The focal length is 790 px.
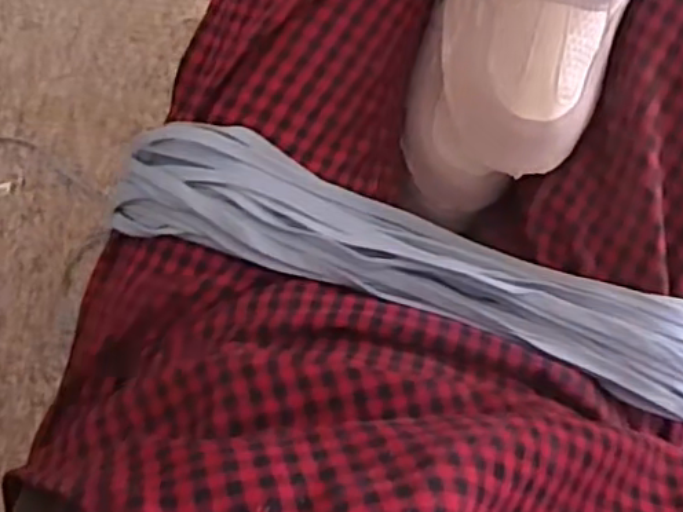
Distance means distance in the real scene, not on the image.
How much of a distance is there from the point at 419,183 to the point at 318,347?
13.5 centimetres

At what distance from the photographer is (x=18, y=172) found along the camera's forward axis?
815mm

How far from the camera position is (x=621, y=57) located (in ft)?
1.301

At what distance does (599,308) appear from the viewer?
0.376m

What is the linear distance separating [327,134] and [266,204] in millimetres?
50

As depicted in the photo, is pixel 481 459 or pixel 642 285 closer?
pixel 481 459

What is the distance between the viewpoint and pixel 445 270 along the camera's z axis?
38.5 cm

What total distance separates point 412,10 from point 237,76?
96mm

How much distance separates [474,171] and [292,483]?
22.6 centimetres

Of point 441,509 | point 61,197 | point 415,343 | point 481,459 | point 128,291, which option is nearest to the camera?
point 441,509

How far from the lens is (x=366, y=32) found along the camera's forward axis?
399 mm

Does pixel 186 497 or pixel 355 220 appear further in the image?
pixel 355 220

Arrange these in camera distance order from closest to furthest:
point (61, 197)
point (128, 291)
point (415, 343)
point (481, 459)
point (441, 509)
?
point (441, 509), point (481, 459), point (415, 343), point (128, 291), point (61, 197)

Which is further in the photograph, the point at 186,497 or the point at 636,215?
the point at 636,215

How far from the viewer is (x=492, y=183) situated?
0.431 m

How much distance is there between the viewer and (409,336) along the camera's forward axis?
0.365 meters

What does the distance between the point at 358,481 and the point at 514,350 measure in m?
0.143

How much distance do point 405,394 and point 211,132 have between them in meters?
0.168

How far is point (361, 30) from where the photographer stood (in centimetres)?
39.7

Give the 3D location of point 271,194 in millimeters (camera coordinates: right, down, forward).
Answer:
(-34, -30, 388)

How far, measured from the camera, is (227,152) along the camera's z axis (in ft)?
1.291

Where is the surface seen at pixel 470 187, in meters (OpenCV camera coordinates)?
(0.071, -0.037, 0.436)

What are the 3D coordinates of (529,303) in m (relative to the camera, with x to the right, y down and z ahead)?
(0.090, 0.023, 0.379)
